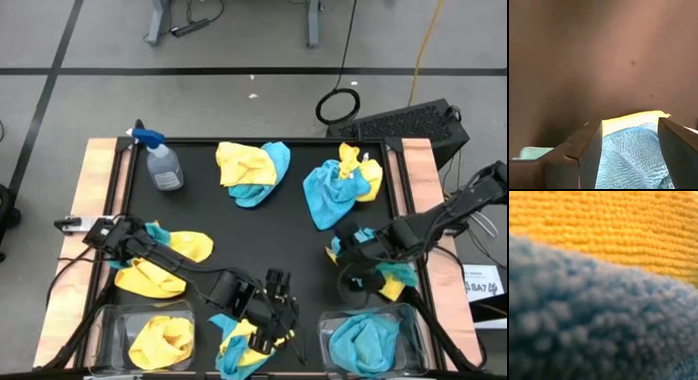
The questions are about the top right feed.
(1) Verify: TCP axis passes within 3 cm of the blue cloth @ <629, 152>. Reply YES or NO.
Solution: NO
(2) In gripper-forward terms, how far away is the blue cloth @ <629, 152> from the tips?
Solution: About 39 mm
